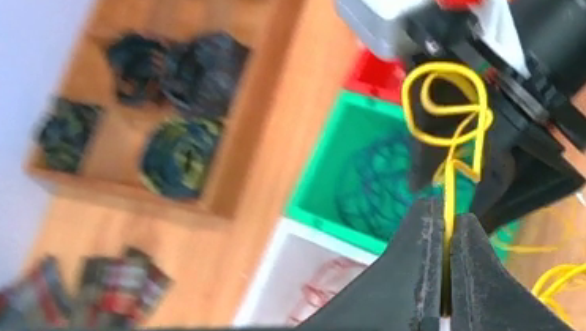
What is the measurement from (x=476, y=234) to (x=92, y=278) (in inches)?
27.75

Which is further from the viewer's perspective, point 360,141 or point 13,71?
point 13,71

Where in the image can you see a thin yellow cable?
[446, 166]

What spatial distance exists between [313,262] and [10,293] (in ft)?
1.277

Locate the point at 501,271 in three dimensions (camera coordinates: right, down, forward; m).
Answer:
(0.032, 0.017, 0.102)

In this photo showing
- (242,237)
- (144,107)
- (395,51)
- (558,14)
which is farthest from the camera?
(144,107)

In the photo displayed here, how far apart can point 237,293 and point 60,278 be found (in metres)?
0.229

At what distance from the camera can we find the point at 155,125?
788 mm

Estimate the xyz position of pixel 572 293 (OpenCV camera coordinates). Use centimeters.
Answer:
(22.4, 10.5, 52.0)

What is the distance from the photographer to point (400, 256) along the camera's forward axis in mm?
112

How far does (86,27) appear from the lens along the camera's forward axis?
871 millimetres

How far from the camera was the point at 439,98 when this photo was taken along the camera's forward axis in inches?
12.35

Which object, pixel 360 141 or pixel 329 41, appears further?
pixel 329 41

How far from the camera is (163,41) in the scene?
0.767m

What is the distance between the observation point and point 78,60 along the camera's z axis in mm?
859

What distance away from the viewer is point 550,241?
0.542 meters

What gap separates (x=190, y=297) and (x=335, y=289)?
170mm

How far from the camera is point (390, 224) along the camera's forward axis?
0.620 metres
